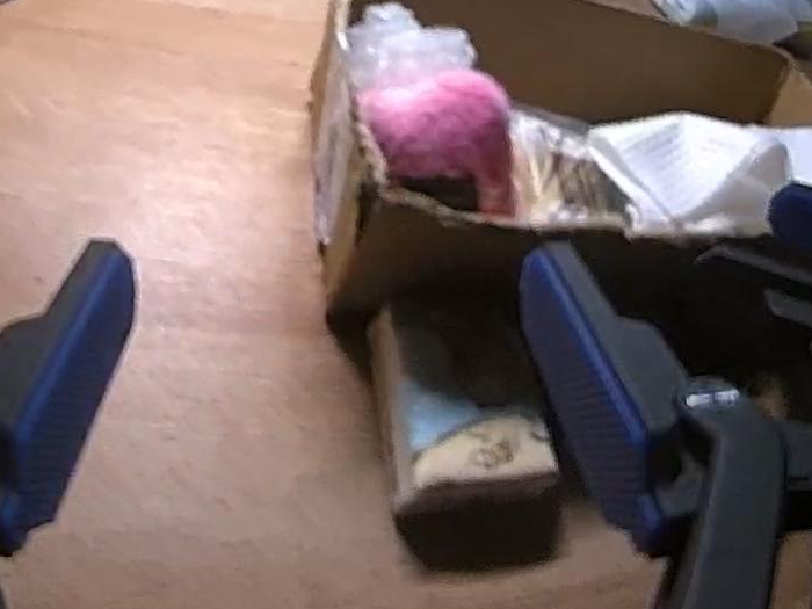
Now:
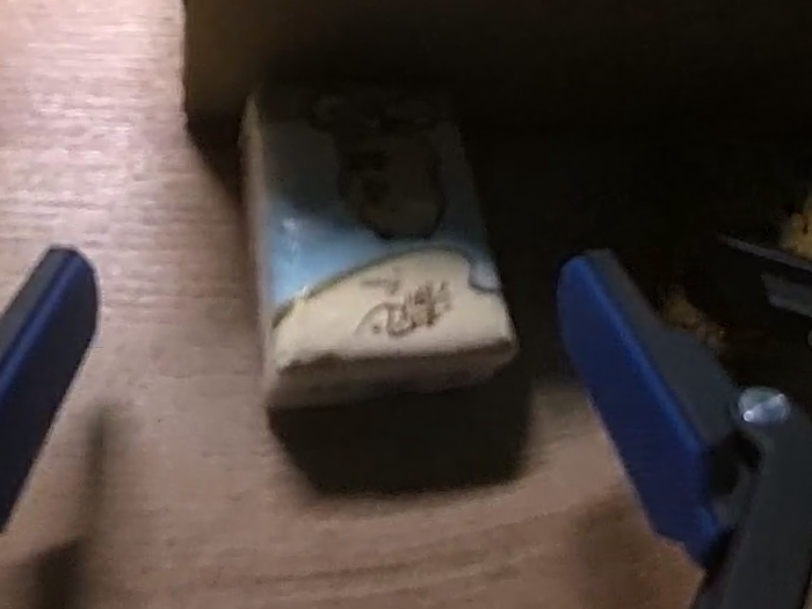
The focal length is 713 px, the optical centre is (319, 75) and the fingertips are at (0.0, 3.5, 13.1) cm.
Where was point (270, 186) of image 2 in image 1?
[404, 371]
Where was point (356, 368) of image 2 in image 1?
[462, 488]
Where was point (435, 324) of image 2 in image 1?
[511, 461]
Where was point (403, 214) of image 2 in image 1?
[491, 390]
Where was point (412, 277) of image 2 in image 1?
[497, 431]
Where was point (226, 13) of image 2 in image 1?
[384, 258]
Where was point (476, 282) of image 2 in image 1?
[535, 434]
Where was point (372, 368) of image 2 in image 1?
[472, 488]
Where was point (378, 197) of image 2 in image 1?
[475, 379]
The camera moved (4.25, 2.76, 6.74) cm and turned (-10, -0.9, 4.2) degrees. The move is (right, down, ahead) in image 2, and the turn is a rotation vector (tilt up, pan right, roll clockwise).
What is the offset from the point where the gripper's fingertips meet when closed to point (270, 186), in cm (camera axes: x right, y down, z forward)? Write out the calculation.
In image 1: (404, 371)
Lens distortion: noticeable, but triangulation still works here
Corrected for the turn = (404, 371) rotated by (10, 0.9, -4.2) degrees = (427, 227)
Disparity in x = 427 - 270 = 157 px
Pixels from centre = 427 - 319 = 108 px
Depth = (focal length * move right - pixels from centre * move ahead) / disparity = (713 * 4.25 - 108 * 6.74) / 157 = (3030.25 - 727.92) / 157 = 2302.33 / 157 = 14.7 cm
Right of the camera = (x - centre x) * depth / focal length = (270 - 319) * 14.7 / 713 = -1.0 cm
Down from the camera = (y - centre y) * depth / focal length = (186 - 75) * 14.7 / 713 = 2.3 cm
Offset = (right, down, depth) - fingertips = (-1.0, 2.3, 14.7) - (0.0, 3.5, 13.1) = (-1.0, -1.2, 1.6) cm
Between the fingers? no
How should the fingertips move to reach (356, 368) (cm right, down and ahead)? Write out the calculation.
In image 1: (462, 488)
Lens distortion: too large to triangulate
Estimated depth ~ 11.7 cm
Right of the camera ~ 0.7 cm
Down from the camera ~ 5.1 cm
Offset = (right, down, depth) - fingertips = (0.7, 5.1, 11.7) - (0.0, 3.5, 13.1) = (0.7, 1.6, -1.4) cm
Between the fingers? maybe
